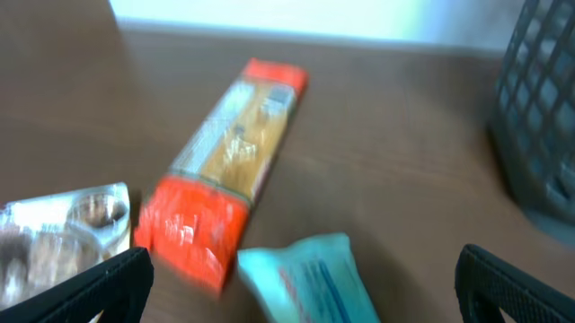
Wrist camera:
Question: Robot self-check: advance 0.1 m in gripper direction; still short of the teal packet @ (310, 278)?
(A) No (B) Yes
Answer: A

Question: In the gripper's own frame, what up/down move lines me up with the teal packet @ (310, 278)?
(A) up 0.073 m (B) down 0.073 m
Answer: B

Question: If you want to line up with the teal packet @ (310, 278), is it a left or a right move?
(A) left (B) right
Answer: B

